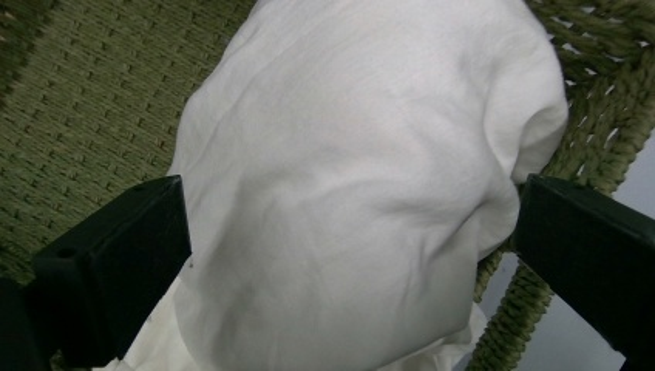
[request] What is the distance between the camera and point <468, 186> (inches)?
[reply] 3.8 inches
[request] What is the distance between the camera and point <609, 88> (inches)?
[reply] 5.3 inches
[request] What is the distance between the camera and point <48, 269> (inches)?
[reply] 2.2 inches
[request] What is the distance between the camera and point <110, 82> (inches)?
[reply] 9.6 inches
[request] What is the distance between the camera and point <5, 150> (inches)?
[reply] 9.7 inches
